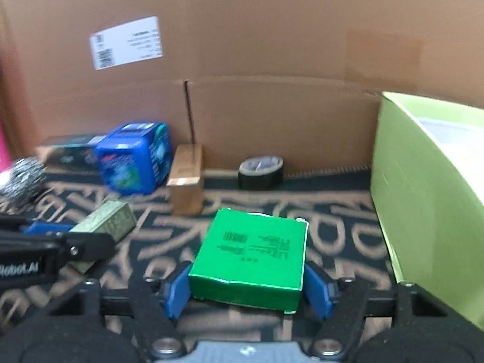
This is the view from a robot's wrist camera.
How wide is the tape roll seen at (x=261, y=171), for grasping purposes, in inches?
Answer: 1.6
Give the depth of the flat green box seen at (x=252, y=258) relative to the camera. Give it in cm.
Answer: 13.1
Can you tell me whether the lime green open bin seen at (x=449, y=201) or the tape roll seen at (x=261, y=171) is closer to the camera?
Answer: lime green open bin
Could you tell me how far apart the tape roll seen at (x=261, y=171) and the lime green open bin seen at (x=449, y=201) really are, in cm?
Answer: 16.4
